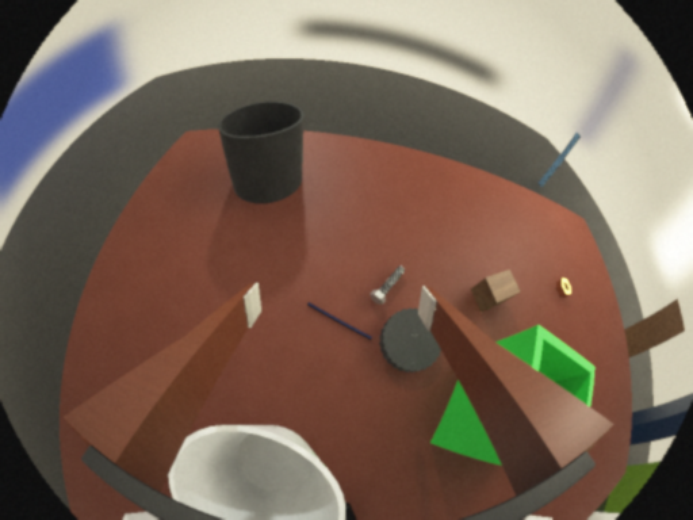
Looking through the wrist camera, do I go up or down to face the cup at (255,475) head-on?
Down
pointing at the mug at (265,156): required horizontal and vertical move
Left 0.069 metres and up 0.096 metres
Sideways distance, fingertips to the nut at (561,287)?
Right 0.324 metres
